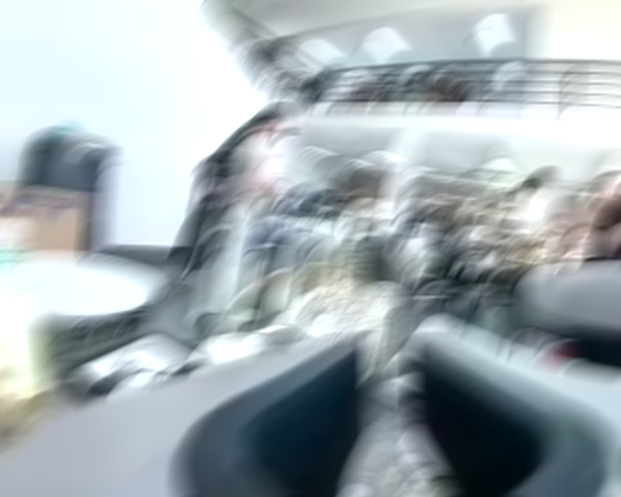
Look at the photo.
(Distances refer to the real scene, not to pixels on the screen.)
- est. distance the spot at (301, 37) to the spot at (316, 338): 24.7 ft.
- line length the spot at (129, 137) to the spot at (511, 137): 15.8 ft.
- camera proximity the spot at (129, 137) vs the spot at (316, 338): The spot at (316, 338).
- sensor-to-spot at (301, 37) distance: 21.6 ft.
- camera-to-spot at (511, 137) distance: 12.6 ft.
